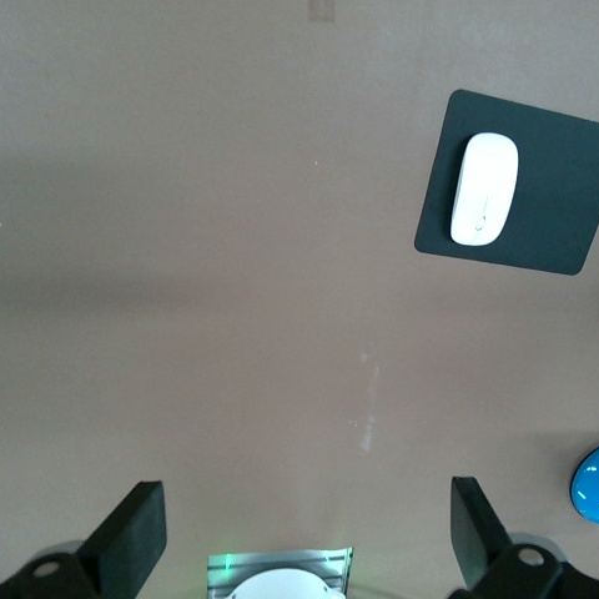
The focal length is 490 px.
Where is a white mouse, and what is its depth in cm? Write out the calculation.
Position in the image: (488, 175)
Opposite edges: (474, 245), (496, 134)
Size in the image = sqrt((496 - 474)^2 + (245 - 134)^2) = 113 px
Physical size ≈ 11.1 cm
Depth = focal length * physical size / size in the image = 490 * 11.1 / 113 = 48.1 cm
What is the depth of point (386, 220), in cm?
49.6
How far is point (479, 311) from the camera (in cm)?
55.5
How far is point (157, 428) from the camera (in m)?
0.54
